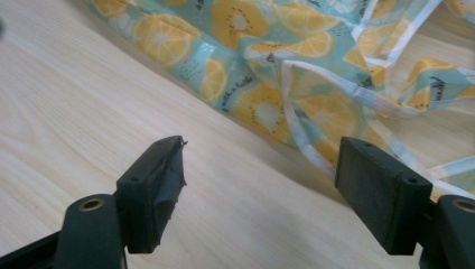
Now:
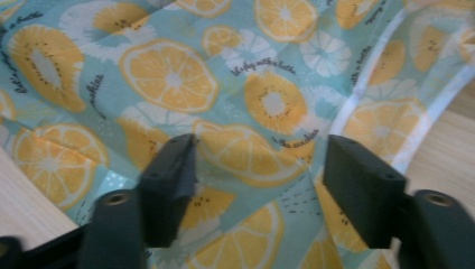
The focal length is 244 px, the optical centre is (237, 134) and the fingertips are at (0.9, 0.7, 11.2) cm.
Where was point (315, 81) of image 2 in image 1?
[334, 13]
